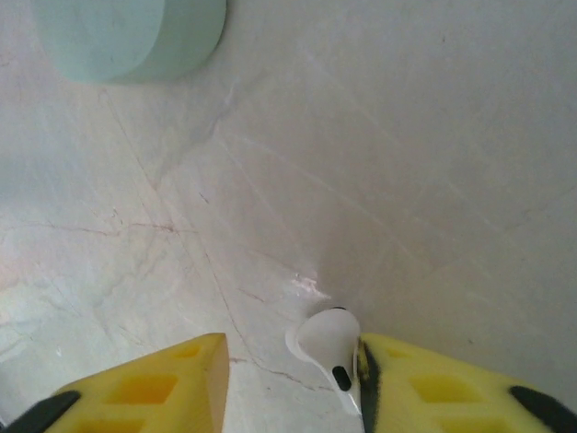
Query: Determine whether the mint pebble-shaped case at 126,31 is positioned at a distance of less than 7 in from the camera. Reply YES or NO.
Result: YES
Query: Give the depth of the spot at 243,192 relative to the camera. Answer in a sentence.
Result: The camera is separated from the spot at 243,192 by 11.1 cm.
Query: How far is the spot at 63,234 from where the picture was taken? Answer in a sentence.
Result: The distance between the lens and the spot at 63,234 is 18.3 cm.
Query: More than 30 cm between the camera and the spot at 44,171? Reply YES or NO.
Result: NO
